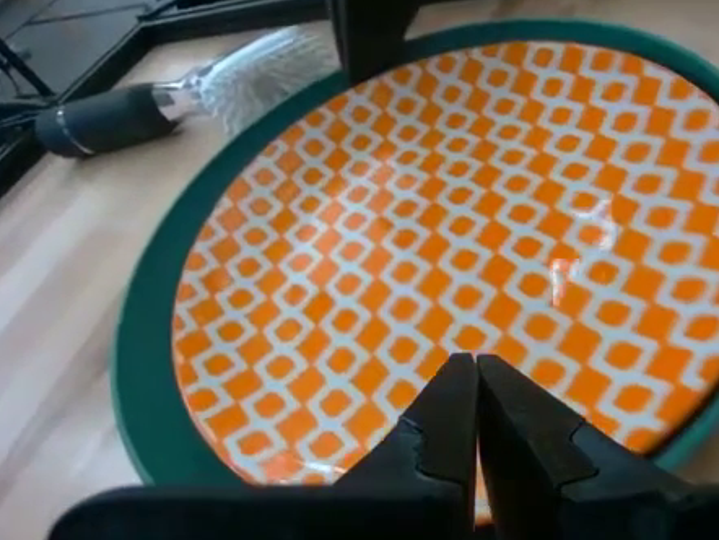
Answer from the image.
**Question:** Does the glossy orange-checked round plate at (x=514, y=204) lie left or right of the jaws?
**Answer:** right

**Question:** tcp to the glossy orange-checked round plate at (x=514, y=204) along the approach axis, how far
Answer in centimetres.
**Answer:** 10.9

